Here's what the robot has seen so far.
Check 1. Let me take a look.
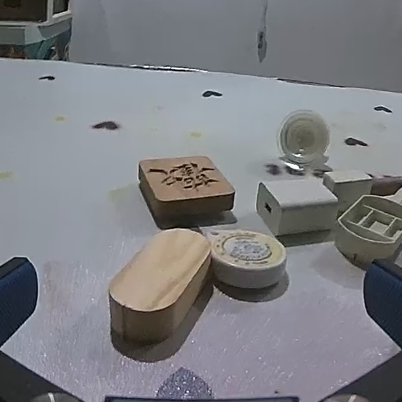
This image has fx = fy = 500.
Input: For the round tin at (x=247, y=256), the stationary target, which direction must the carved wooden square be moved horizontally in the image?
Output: right
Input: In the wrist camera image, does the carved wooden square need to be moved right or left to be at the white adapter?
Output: right
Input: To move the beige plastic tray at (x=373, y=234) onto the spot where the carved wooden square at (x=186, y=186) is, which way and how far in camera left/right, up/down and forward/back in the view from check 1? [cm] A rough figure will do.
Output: left by 14cm, up by 3cm, forward by 4cm
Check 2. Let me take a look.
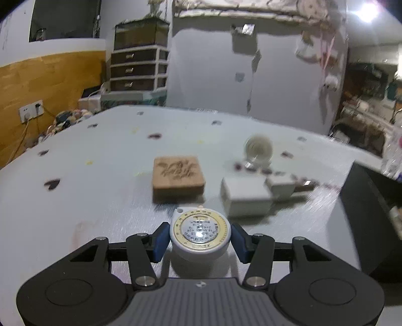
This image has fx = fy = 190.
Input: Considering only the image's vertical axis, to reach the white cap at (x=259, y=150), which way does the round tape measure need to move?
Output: up
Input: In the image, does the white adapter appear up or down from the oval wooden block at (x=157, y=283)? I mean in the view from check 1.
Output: up
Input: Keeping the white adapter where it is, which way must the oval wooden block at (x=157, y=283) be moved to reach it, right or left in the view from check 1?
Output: right
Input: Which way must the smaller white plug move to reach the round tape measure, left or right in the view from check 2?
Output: left
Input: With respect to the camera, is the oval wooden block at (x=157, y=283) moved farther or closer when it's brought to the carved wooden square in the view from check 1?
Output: farther
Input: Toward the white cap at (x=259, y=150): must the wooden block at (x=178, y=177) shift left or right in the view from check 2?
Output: right
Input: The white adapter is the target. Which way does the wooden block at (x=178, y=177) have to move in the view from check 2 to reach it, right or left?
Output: right
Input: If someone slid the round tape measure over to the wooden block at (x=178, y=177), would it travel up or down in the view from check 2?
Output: up
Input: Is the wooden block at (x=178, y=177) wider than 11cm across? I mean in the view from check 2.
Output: no
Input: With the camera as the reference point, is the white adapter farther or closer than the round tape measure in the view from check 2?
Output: farther
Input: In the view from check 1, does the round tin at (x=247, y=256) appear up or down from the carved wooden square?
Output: down
